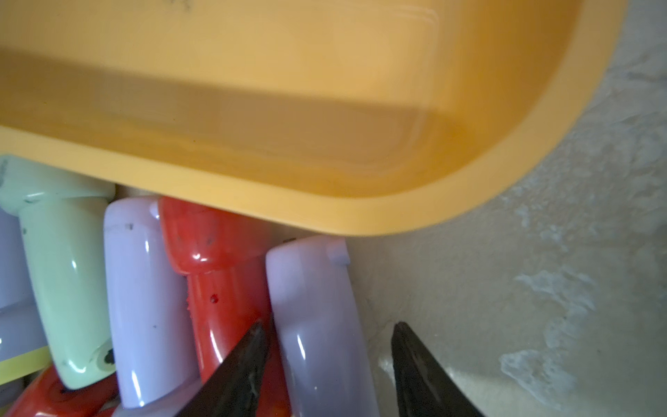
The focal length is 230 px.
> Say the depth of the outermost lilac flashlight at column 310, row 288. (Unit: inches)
3.8 inches from the camera.
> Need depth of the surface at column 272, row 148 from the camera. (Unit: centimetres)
The camera is 13.3 centimetres from the surface at column 272, row 148.
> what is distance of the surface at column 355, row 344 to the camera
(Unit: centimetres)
About 9.7 centimetres from the camera.
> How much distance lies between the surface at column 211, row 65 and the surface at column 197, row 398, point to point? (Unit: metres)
Estimated: 0.150 metres.
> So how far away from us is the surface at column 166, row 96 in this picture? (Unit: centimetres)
Roughly 14.5 centimetres from the viewpoint.
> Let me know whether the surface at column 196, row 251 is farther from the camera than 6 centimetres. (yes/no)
Yes.
